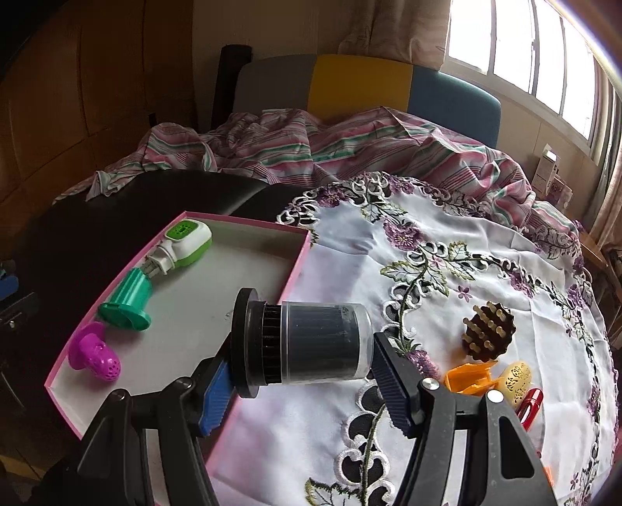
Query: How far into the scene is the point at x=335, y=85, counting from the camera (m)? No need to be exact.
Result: 0.70 meters.
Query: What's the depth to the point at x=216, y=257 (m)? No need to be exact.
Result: Estimated at 0.28 meters.
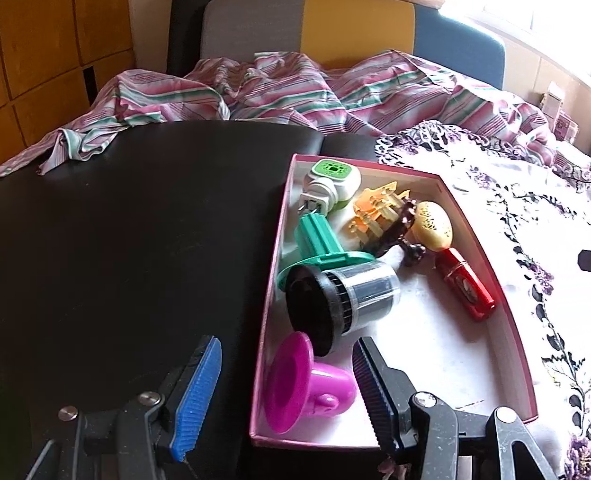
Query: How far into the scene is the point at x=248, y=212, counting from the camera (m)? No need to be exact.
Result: 0.31 meters.
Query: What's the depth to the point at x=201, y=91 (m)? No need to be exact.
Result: Estimated at 0.58 meters.
